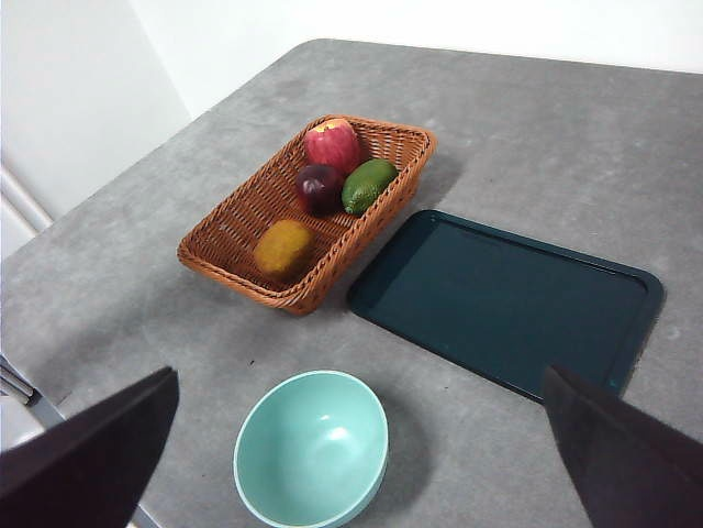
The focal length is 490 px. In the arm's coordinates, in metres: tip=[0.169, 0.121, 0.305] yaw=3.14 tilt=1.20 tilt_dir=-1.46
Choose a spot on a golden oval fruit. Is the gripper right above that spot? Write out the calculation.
Golden oval fruit: at (283, 248)
Spot straight below the gripper: below the picture
Gap right in the picture ~ -0.145 m
Gap up in the picture ~ 0.328 m
Picture right, in the arm's axes = (cos(yaw), sin(yaw)) = (cos(3.14), sin(3.14)) = (-1.000, 0.002)
Picture up, in the arm's axes = (-sin(yaw), cos(yaw)) = (-0.002, -1.000)
Move = gap right * picture right + gap up * picture up = -0.145 * (-1.000, 0.002) + 0.328 * (-0.002, -1.000) = (0.144, -0.328) m
Goal = tip + move = (0.169, 0.121) + (0.144, -0.328) = (0.313, -0.207) m
Distance to move = sqrt(0.144**2 + (-0.328)**2) = 0.358 m
Lined up (within 0.02 m)? 0.358 >= 0.02, so no
